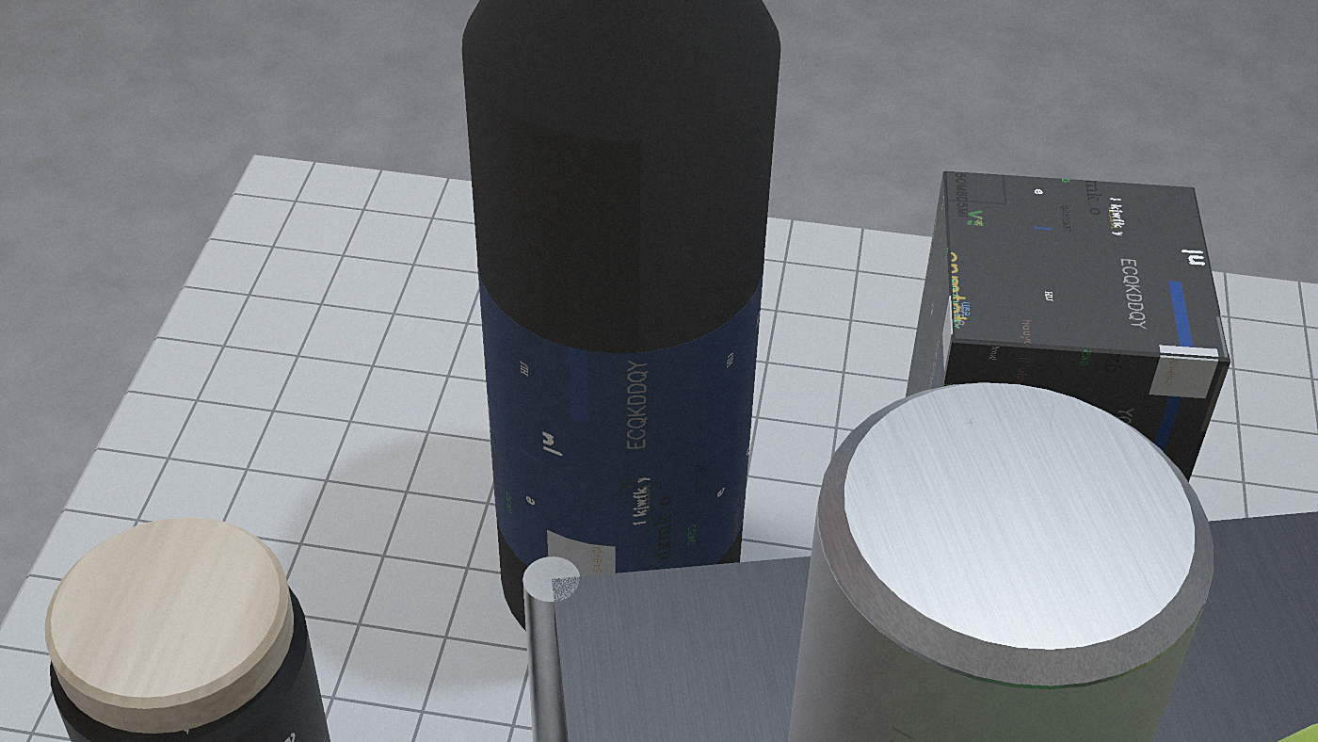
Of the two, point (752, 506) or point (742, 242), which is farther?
point (752, 506)

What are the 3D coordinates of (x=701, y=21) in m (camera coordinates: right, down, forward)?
(0.011, -0.090, 0.451)

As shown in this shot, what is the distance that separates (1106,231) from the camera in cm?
47.4

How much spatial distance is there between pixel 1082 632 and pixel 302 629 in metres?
0.261

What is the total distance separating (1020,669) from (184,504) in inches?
18.13

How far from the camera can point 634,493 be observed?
552 mm

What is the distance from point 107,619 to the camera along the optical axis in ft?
1.490

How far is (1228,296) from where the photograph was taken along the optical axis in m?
0.761

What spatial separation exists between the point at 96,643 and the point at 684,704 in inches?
6.12

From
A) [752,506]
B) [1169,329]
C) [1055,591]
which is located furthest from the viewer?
[752,506]

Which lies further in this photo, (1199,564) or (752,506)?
(752,506)

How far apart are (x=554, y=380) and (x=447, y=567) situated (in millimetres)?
151

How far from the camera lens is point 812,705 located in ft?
1.036

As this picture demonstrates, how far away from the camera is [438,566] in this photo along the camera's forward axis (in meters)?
0.648

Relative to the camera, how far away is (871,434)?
0.304 meters

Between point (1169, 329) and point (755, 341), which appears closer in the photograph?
point (1169, 329)

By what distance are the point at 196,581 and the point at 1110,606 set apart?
0.269m

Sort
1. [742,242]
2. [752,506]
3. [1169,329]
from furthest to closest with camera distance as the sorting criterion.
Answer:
[752,506] > [742,242] > [1169,329]

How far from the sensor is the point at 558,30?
44.8 cm

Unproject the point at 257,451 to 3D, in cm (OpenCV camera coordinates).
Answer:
(-15.7, 3.2, 68.7)

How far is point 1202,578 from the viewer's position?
0.937ft

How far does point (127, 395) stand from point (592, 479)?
0.252 m

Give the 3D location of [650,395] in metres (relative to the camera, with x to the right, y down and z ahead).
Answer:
(-0.003, 0.007, 0.522)
